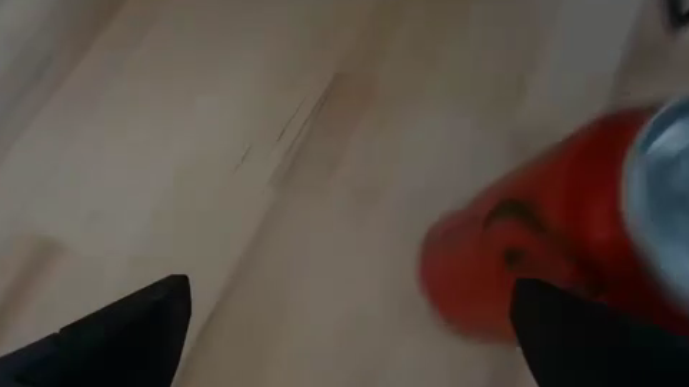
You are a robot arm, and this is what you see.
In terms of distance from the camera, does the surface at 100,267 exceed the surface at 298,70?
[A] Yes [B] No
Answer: [B]
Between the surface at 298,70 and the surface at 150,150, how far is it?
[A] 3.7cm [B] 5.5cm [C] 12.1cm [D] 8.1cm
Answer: [D]
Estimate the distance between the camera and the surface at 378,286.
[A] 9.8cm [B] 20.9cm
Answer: [B]
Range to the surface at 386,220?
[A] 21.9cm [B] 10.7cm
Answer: [A]
